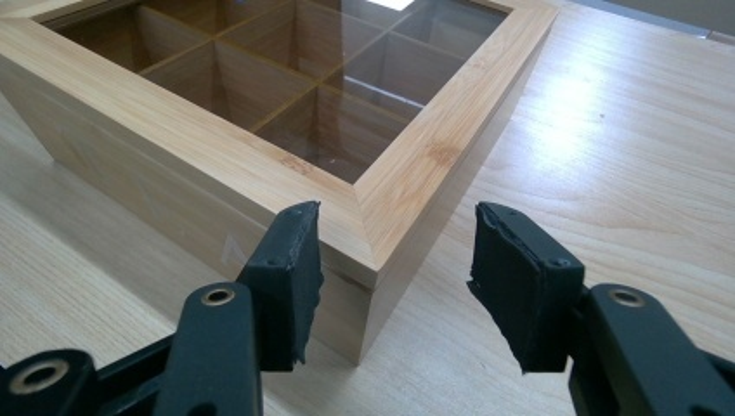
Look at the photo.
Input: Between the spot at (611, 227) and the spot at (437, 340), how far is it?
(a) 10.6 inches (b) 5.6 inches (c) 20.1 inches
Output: b
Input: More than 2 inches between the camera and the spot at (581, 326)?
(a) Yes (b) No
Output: a
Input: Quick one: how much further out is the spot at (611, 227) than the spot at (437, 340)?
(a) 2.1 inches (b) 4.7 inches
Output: a
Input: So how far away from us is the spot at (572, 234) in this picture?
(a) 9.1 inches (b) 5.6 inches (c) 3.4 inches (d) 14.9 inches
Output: a
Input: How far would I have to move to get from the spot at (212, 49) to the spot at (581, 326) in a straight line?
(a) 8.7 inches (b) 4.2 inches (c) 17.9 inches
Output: a
